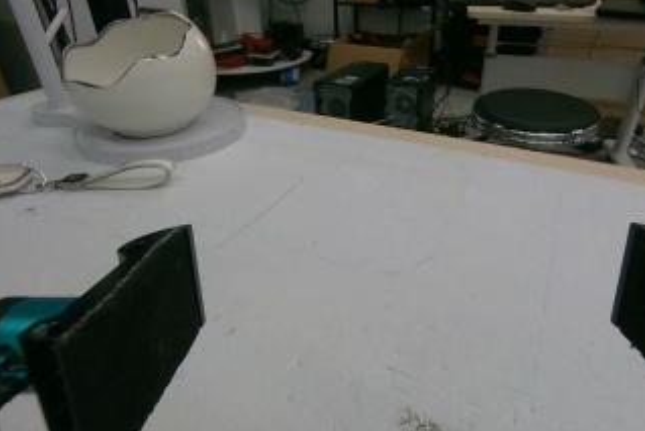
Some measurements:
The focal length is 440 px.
Q1. From this photo, how wide is the eggshell bowl located at [138, 73]? I need it in cm. No need to be exact.
A1. 12 cm

Q2. Please tell me the depth of the eggshell bowl located at [138, 73] as seen from the camera. I need it in cm. No need to be exact.
A2. 36 cm

